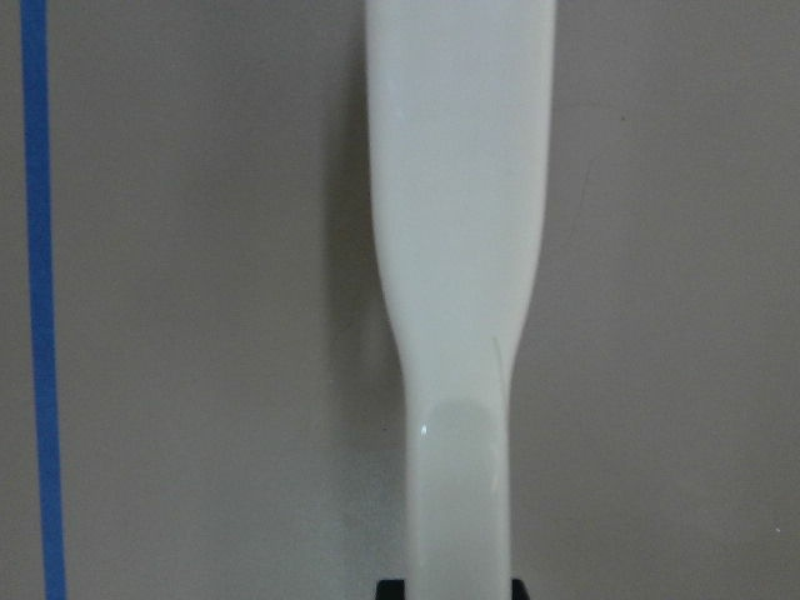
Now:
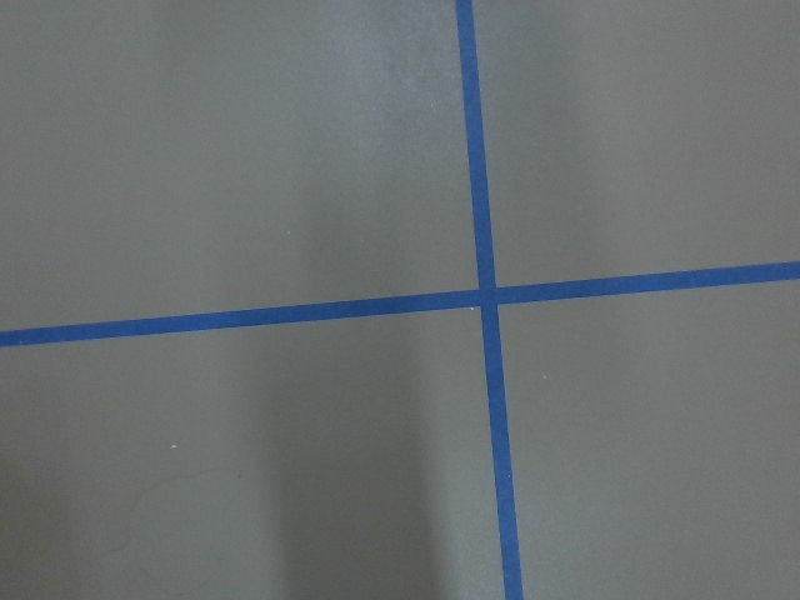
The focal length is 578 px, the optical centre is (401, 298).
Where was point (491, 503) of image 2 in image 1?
out of view
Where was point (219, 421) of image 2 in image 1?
[611, 39]
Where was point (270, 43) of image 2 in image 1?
out of view
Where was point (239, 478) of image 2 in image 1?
[621, 125]
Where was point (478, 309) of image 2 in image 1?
out of view
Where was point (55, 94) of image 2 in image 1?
out of view
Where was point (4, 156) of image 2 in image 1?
out of view
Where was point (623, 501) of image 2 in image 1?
out of view
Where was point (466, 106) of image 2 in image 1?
out of view
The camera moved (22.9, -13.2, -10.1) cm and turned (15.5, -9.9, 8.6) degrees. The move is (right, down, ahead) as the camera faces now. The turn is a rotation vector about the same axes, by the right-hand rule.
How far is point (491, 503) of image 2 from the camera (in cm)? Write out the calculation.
Match in image 1: out of view, so can't triangulate
Depth by eye ≈ 33.0 cm
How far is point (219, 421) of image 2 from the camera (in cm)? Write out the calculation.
Match in image 1: (611, 39)
Lens distortion: small
Without the rotation = (611, 39) rotated by (-15.5, 9.9, -8.6) degrees = (678, 164)
Parallax in x = 678 - 219 = 459 px
Pixels from centre = 678 - 401 = 277 px
Depth = (focal length · move right - pixels from centre · move ahead) / parallax = (578 · 22.9 - 277 · (-10.1)) / 459 = (13236.2 - (-2797.7)) / 459 = 16033.9 / 459 = 34.9 cm
